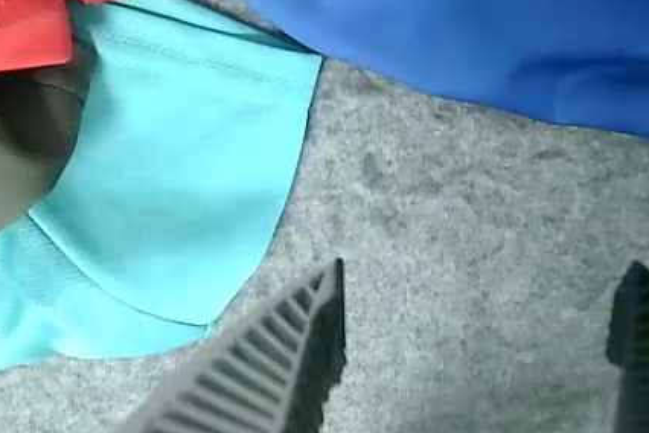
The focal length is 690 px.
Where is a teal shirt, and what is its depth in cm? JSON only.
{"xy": [148, 215], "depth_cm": 21.9}
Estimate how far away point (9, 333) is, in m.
0.215
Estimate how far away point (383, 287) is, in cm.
23.8
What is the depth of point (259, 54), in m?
0.214
